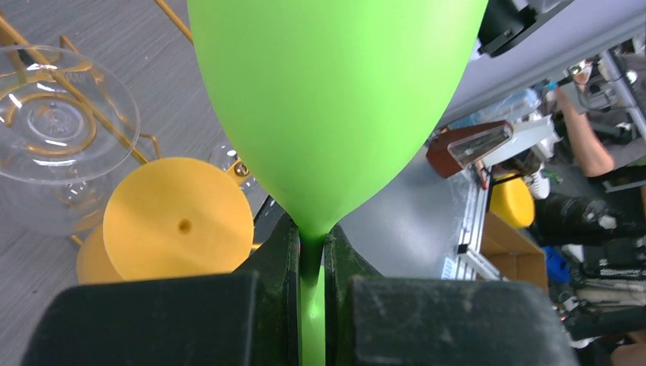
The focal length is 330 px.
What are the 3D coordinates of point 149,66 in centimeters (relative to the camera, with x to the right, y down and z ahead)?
(-27.9, -18.9, 52.6)

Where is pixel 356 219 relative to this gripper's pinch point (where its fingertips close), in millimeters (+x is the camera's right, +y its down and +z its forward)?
(72, 55, 537)

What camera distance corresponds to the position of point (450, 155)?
0.853 metres

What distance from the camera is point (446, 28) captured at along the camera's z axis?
0.236 ft

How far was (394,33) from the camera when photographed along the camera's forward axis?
6.7 centimetres

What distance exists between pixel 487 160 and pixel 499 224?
2.524ft

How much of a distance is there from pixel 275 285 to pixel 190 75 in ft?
1.891

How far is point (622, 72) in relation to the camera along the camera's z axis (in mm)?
724

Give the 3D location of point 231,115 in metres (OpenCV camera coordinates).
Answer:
(-0.023, -0.018, 0.085)

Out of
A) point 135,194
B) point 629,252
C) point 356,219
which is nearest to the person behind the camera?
point 135,194

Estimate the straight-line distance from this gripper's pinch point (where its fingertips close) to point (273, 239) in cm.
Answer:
4.2

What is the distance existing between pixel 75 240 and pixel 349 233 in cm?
44.6

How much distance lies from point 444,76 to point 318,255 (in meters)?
0.067

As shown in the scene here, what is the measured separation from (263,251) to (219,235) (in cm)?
9.0

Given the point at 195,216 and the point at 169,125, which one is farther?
the point at 169,125

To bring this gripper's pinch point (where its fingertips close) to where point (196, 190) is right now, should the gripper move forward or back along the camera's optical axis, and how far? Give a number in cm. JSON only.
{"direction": "forward", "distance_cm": 3.1}

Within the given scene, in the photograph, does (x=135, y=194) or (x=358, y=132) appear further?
(x=135, y=194)

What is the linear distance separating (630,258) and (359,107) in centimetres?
303.4

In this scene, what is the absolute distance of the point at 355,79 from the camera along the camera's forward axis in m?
0.070

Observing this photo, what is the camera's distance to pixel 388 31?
0.218 feet

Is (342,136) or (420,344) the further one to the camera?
(342,136)

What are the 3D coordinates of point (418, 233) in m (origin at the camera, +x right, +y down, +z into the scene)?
(0.229, 0.119, 0.789)

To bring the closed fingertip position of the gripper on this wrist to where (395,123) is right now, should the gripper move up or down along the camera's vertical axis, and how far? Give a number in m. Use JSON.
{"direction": "up", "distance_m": 0.033}

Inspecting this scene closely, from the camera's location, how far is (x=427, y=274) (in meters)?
0.767

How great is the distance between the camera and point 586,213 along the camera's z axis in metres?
2.505

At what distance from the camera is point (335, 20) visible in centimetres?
6.4

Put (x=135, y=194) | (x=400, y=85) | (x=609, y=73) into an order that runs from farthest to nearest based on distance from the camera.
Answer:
(x=609, y=73) > (x=135, y=194) > (x=400, y=85)
